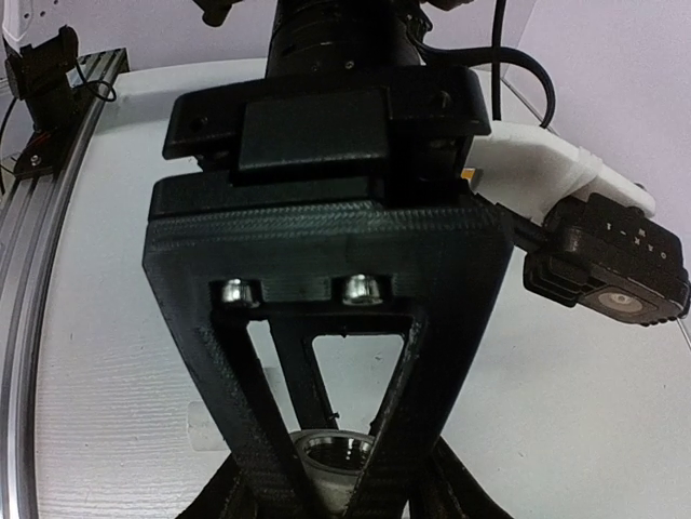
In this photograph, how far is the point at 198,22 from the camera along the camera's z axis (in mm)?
480

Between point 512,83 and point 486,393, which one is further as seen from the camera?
point 512,83

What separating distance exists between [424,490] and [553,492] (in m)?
0.254

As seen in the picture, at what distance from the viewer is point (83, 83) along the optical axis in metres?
0.419

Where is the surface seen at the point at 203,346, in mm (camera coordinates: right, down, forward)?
(-23, 15, 60)

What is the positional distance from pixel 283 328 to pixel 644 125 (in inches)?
23.41

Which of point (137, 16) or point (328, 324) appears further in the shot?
point (137, 16)

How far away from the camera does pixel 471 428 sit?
0.835 ft

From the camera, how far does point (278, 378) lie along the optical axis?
0.261 meters

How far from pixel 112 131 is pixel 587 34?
75.1cm

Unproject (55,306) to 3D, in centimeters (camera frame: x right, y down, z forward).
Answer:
(-24.8, 4.1, 26.2)

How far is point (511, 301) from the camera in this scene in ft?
1.078

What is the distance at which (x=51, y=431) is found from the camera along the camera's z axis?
0.204 meters

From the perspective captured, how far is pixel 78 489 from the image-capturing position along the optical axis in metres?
0.186

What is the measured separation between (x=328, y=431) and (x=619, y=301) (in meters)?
0.100

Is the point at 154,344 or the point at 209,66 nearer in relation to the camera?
the point at 154,344

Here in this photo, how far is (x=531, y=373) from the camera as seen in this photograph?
0.942ft
